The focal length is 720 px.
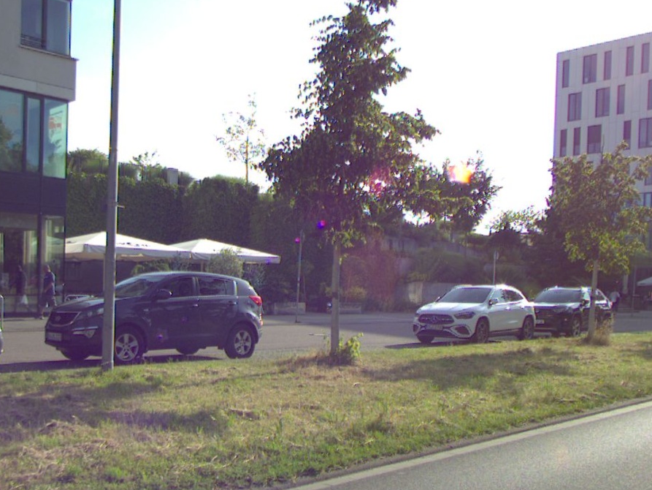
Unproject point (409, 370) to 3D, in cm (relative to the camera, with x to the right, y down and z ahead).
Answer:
(137, 204, 1250)

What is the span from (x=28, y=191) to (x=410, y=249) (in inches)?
1089

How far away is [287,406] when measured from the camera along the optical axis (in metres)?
8.37

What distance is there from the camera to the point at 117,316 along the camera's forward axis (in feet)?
37.9

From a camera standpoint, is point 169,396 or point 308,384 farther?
point 308,384

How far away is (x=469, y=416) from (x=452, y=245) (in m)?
44.6

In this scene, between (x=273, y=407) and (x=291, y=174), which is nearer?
(x=273, y=407)

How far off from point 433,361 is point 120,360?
224 inches

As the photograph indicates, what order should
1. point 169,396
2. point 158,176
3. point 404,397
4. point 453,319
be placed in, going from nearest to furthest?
point 169,396 < point 404,397 < point 453,319 < point 158,176

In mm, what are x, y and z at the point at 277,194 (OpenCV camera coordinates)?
(-847, -828, 12481)

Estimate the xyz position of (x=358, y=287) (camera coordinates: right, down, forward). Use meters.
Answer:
(1.46, 1.97, 35.04)

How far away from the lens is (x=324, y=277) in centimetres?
4163

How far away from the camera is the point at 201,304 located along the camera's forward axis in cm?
1292

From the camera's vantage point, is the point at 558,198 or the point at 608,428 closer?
the point at 608,428

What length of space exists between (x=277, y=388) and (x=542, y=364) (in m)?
6.16

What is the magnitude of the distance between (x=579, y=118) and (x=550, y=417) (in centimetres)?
7526

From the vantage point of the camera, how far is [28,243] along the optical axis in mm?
24523

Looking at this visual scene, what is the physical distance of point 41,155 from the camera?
73.5 feet

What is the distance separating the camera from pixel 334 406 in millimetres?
8684

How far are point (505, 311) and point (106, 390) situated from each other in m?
14.4

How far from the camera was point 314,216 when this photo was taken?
468 inches

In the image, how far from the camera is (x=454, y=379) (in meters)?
11.5

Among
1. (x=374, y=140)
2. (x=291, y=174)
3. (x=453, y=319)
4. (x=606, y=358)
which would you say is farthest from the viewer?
(x=453, y=319)
